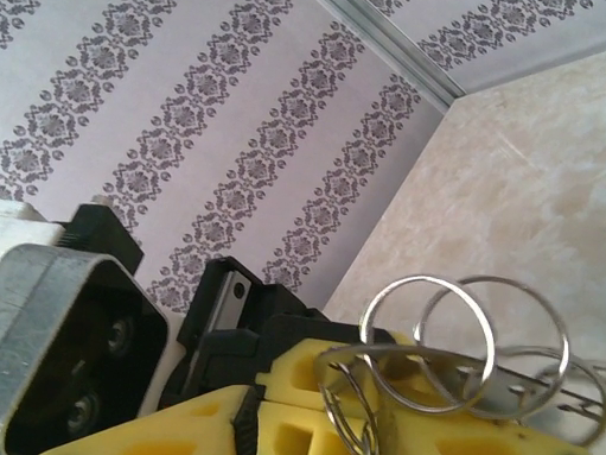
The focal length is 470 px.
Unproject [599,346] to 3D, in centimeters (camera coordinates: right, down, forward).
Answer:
(20.8, 8.3, 31.8)

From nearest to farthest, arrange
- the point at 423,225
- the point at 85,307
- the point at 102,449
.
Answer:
the point at 102,449 < the point at 85,307 < the point at 423,225

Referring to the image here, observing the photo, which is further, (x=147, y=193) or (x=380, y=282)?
(x=147, y=193)

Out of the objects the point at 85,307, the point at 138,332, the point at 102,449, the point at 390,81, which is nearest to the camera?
the point at 102,449

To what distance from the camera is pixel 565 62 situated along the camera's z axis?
0.586 metres

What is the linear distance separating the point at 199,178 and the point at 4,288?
0.641 metres

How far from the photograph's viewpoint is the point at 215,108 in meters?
0.722

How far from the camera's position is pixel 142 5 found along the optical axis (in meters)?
0.681

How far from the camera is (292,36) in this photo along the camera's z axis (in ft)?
2.452

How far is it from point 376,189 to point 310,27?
0.286 metres

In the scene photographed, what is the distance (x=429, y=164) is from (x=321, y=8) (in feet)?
1.013

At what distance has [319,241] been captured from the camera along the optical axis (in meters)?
0.783

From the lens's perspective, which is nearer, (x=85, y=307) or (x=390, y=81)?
(x=85, y=307)

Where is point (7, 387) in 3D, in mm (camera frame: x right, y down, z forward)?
(-52, 28, 82)

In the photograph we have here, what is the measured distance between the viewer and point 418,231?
0.626 m

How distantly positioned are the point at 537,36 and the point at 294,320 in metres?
0.619

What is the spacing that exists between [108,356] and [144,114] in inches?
25.33

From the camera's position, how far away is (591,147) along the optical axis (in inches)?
17.29

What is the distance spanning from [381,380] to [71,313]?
0.203 feet

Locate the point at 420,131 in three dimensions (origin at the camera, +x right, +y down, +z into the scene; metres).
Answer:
(0.209, -0.170, 0.825)

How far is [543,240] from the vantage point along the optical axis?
42.1 cm

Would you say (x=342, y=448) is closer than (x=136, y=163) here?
Yes

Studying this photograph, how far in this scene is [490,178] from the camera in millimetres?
554
